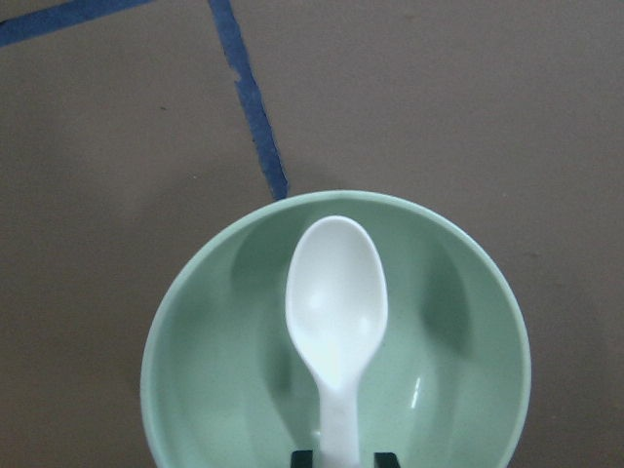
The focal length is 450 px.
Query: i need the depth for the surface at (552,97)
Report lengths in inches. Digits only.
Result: 8.3
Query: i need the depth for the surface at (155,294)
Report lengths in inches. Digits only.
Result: 7.9
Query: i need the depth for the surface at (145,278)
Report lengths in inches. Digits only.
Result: 7.9
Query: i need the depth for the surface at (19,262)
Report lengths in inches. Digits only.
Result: 7.7
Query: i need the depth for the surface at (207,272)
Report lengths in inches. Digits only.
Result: 6.3
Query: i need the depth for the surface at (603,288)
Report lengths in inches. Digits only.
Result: 8.7
